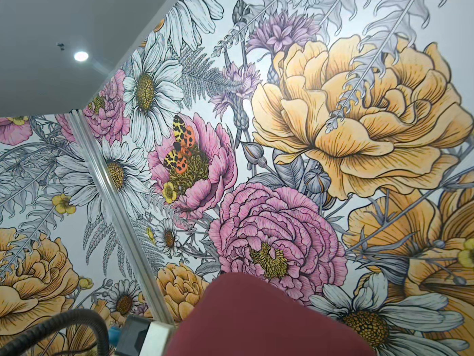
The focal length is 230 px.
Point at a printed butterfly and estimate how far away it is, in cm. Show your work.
Pixel: (175, 161)
Endpoints: (175, 170), (186, 124)
Apparent size = sqrt((186 - 175)^2 + (170 - 124)^2) = 47 px
Real size: about 13.1 cm
Depth = focal length * real size / apparent size = 230 * 13.1 / 47 = 64.1 cm
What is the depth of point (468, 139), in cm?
34.4
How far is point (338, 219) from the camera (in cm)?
46.5
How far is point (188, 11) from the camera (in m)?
0.54
